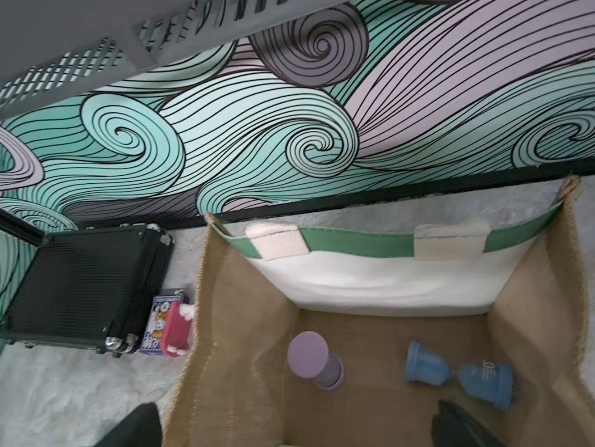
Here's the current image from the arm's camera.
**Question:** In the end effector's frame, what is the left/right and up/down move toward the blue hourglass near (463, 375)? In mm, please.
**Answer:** Right by 182 millimeters, down by 167 millimeters

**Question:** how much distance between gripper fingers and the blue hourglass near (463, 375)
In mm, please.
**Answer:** 300 millimeters

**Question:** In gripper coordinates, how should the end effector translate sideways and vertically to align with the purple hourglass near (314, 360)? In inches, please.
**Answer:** Right by 0.9 inches, down by 5.6 inches

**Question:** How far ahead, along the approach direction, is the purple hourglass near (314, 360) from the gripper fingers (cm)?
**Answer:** 16.4 centimeters

